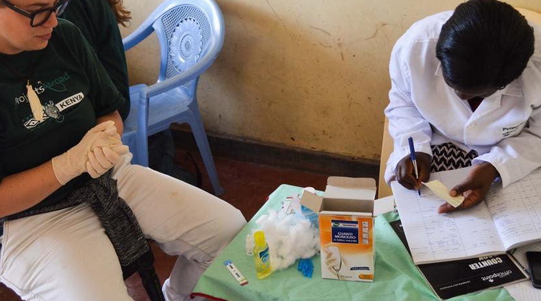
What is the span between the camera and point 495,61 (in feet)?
4.52

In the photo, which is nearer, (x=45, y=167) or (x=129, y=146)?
(x=45, y=167)

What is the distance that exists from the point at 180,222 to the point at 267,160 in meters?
1.35

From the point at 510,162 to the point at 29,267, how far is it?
1.33m

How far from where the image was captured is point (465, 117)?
5.59ft

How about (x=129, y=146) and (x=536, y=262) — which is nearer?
(x=536, y=262)

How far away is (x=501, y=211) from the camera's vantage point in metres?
1.46

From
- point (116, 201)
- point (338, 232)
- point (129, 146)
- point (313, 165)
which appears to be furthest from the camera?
point (313, 165)

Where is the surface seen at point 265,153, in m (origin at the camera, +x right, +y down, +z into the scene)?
(-0.03, 0.02, 3.03)

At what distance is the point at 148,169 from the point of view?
1820 mm

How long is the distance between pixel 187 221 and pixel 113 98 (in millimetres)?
463

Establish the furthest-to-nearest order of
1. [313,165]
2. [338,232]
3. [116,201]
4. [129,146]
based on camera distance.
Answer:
[313,165], [129,146], [116,201], [338,232]

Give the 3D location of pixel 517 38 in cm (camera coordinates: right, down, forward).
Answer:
(62, -28, 139)

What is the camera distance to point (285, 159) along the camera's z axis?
2985 millimetres

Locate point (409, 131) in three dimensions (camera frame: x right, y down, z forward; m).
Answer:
(0.44, -0.06, 1.77)

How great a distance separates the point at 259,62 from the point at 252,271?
1.53 metres

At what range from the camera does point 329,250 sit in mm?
1349

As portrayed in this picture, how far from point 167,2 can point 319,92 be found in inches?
34.5

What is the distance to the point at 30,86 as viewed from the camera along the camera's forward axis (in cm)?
147

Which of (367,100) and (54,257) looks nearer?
(54,257)

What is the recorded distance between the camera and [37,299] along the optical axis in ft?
4.80

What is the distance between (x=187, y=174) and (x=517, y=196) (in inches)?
65.6

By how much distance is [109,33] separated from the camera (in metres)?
2.05
